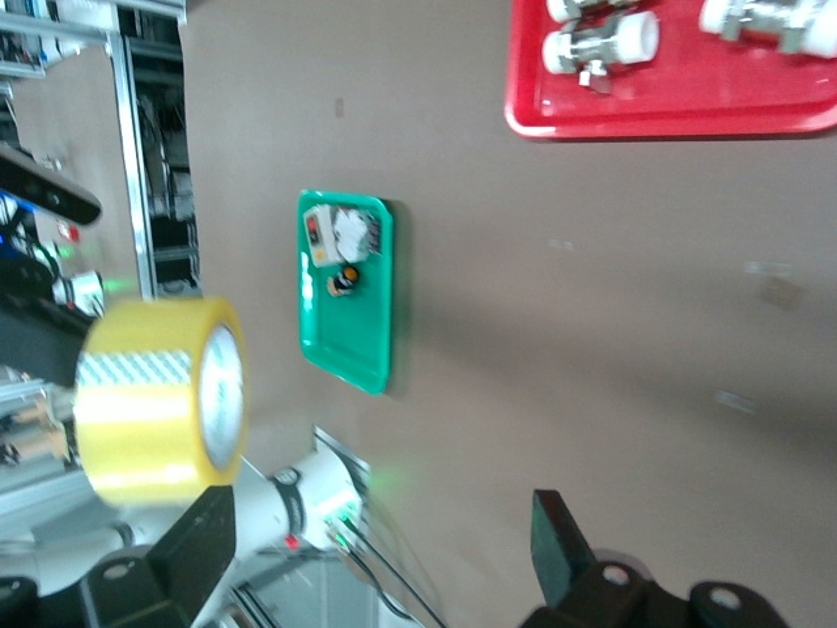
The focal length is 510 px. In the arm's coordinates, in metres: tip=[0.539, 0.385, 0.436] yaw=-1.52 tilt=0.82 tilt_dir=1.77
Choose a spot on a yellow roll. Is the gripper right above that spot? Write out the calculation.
Yellow roll: at (161, 399)
Going straight down, the gripper lands at: (757, 302)
Gap right in the image ≈ -0.133 m
Gap up in the image ≈ 0.005 m, after correcting for the viewing angle (in raw pixels, the point is below the landing spot)
Image right, in the arm's axes = (cos(yaw), sin(yaw)) = (cos(-1.52), sin(-1.52)) = (0.051, -0.999)
Image up, in the arm's axes = (-sin(yaw), cos(yaw)) = (0.999, 0.051)
Move = gap right × image right + gap up × image up = -0.133 × (0.051, -0.999) + 0.005 × (0.999, 0.051) = (-0.002, 0.133) m
New position = tip + move = (0.539, 0.385) + (-0.002, 0.133) = (0.537, 0.518) m
Distance to move = √((-0.002)² + 0.133²) = 0.133 m
Lined up (within 0.02 m)? 0.133 ≥ 0.02, so no
